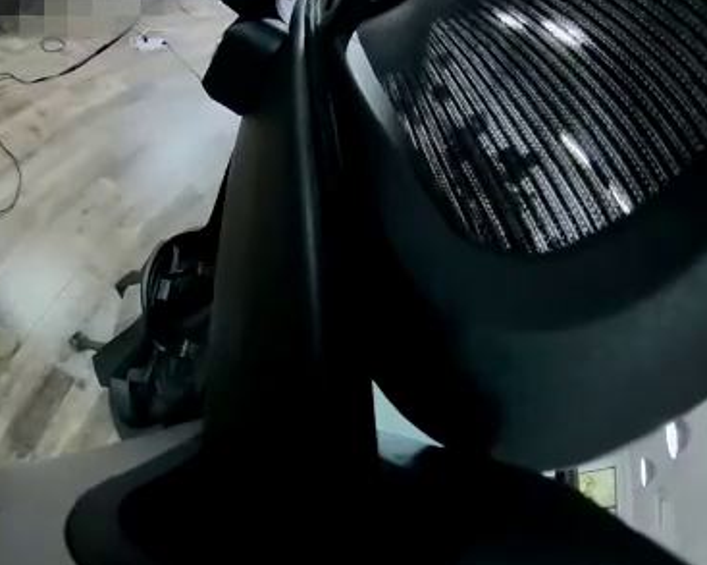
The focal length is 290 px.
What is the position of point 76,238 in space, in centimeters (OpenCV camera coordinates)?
(-117.0, -18.9, 85.9)

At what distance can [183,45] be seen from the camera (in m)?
1.774

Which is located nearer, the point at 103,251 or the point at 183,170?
the point at 103,251

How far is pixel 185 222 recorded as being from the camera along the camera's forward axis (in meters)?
1.330

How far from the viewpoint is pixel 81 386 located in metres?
0.747

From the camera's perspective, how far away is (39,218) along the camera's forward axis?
73.7 centimetres

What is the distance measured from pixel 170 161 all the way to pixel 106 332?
105.9 centimetres

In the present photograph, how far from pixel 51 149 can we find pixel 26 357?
1.028 meters

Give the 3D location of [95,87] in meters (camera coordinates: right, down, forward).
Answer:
(-1.462, -1.210, 1.059)

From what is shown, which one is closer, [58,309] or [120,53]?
[58,309]

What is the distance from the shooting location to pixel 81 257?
2.835 ft

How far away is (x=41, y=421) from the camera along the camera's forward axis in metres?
0.591

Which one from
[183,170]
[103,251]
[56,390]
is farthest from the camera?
[183,170]

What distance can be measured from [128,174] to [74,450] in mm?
1335

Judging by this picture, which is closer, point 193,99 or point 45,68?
point 45,68

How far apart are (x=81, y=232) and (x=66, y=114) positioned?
2.524 feet

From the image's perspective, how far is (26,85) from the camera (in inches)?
27.67

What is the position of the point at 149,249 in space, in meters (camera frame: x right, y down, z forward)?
(-0.952, -0.154, 1.130)

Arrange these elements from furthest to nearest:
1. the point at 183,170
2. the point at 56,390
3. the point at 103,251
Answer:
1. the point at 183,170
2. the point at 103,251
3. the point at 56,390

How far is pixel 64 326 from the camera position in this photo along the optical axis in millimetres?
748

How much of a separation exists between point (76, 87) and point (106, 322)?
1457 mm

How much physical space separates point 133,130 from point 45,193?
0.682 m

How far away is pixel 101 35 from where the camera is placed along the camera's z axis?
1.141 meters
